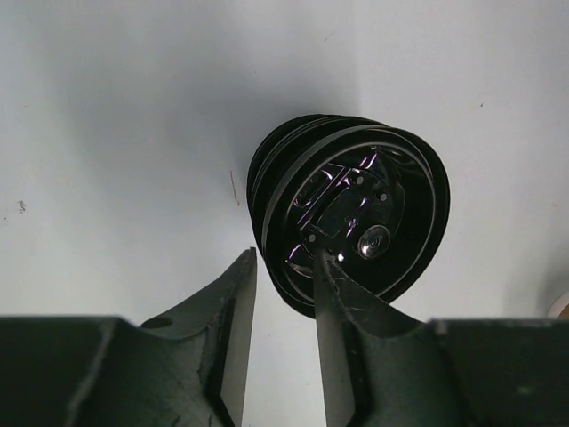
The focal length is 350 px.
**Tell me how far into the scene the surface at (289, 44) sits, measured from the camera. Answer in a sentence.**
Relative to the camera, the surface at (289, 44) sits at a depth of 21.5 centimetres.

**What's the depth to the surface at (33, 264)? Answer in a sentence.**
The z-distance from the camera to the surface at (33, 264) is 23.6 centimetres.

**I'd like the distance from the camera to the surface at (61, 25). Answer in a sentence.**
The distance between the camera and the surface at (61, 25) comes out to 19.5 centimetres.

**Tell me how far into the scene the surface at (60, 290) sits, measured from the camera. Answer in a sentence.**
The camera is separated from the surface at (60, 290) by 24.5 centimetres.

